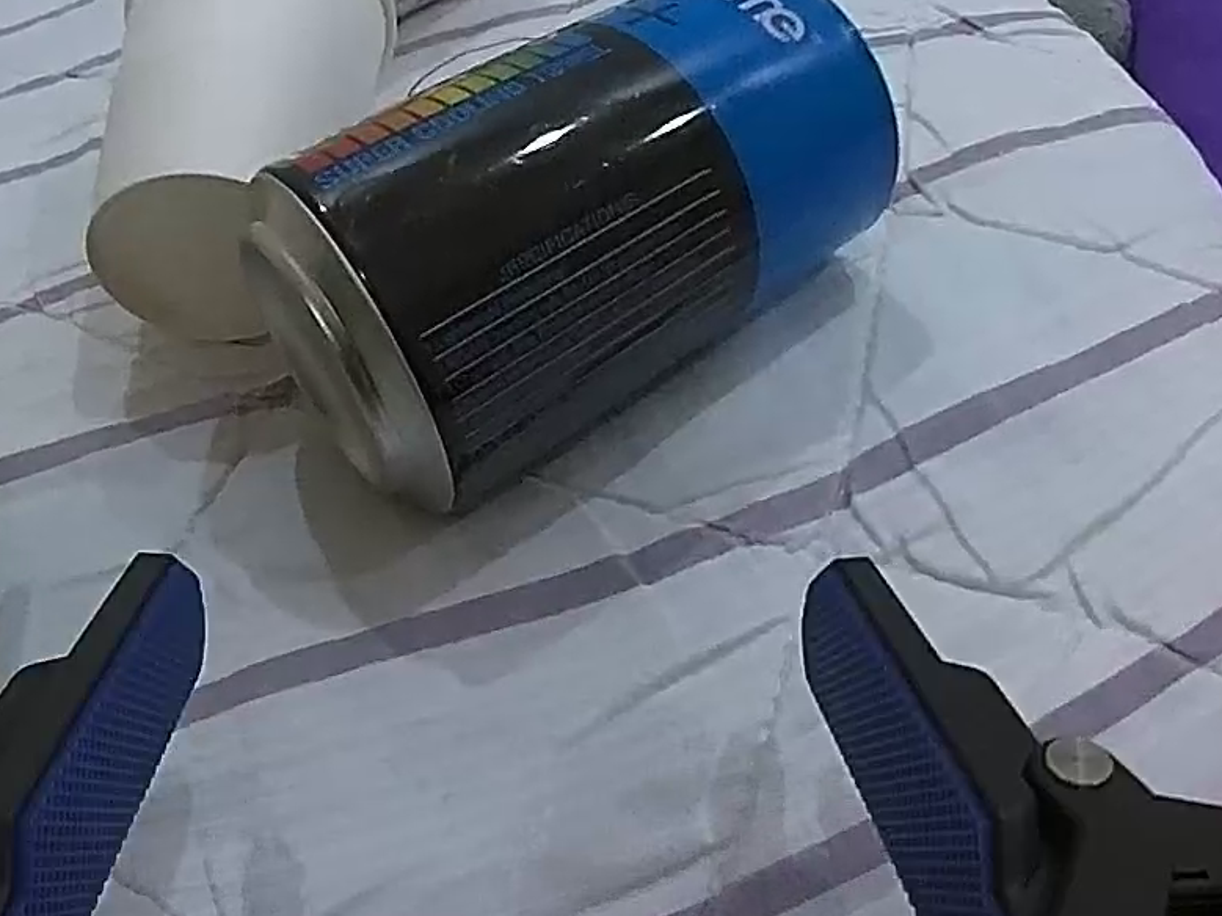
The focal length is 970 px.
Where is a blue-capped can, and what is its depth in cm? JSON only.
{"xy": [512, 248], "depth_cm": 13.9}
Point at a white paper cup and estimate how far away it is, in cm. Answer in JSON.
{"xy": [259, 22], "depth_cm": 19.7}
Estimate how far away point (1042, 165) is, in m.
0.211
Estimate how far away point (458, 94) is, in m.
0.149
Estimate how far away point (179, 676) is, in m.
0.106
